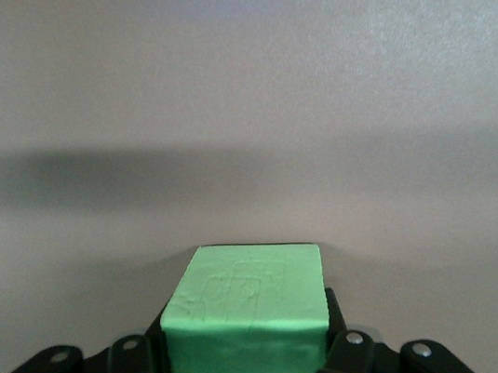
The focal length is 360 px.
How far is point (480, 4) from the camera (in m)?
0.16
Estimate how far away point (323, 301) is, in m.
0.13
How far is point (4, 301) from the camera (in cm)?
18.8
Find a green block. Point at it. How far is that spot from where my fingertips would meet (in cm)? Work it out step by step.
Where the fingertips would meet: at (253, 303), depth ≈ 16.4 cm
Green block: at (245, 317), depth ≈ 12.0 cm
Forward = object depth − fingertip depth = 12.0 − 16.4 = -4.4 cm
Right of the fingertips ≈ 0.0 cm
Down from the fingertips ≈ -1.1 cm
Straight-line distance = √(forward² + right² + down²) = √((-4.4)² + 0.0² + (-1.1)²) = 4.5 cm
